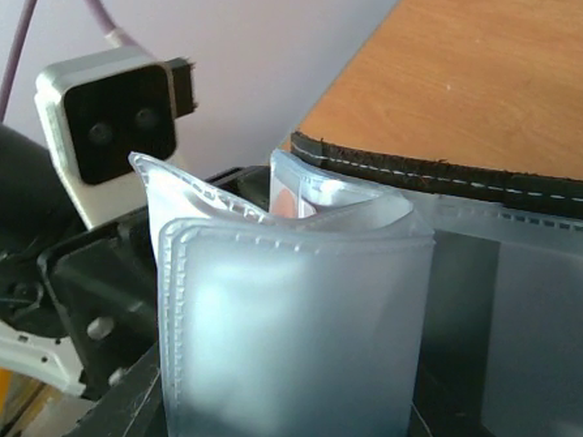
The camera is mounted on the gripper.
The camera sees the spot at column 61, row 38 at a depth of 0.624 metres.
The vector from the spot at column 544, row 45 to the spot at column 532, row 107 has a length of 0.074 metres.
As the crow flies, the spot at column 183, row 24 to the spot at column 577, row 37 is 0.472 metres.
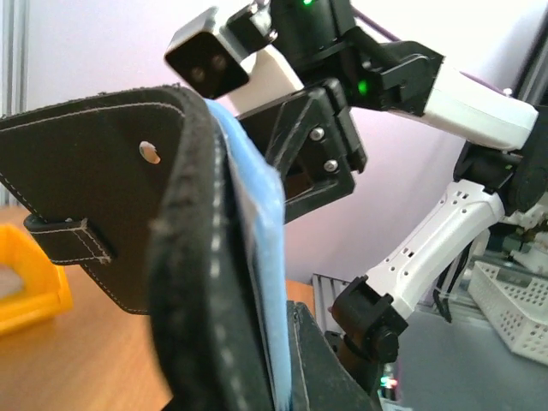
The camera sees the spot at column 408, row 61 at a depth of 0.276 metres.
The vector from the spot at column 91, row 185 to the spot at column 206, row 300 has a length of 0.082 metres.
As the crow flies, the spot at column 104, row 74 to the spot at column 306, row 226 is 0.530 metres.
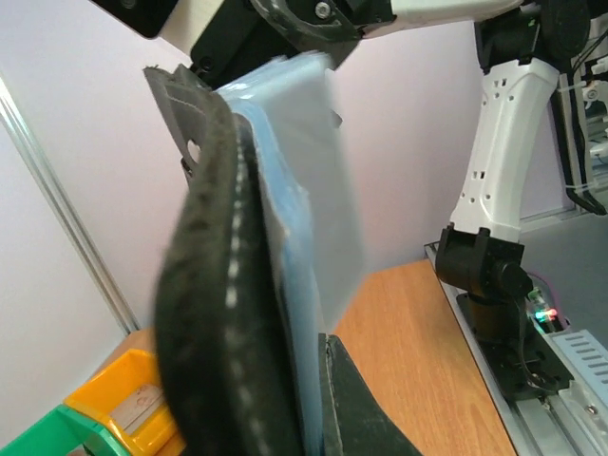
The camera sees the spot at column 101, row 29 at a depth of 0.682 metres.
The vector from the spot at column 127, row 237 to the spot at column 29, row 336 has a length of 0.259 metres.
As the crow flies, the spot at column 39, row 253 to the spot at column 520, row 408 is 0.851 metres.
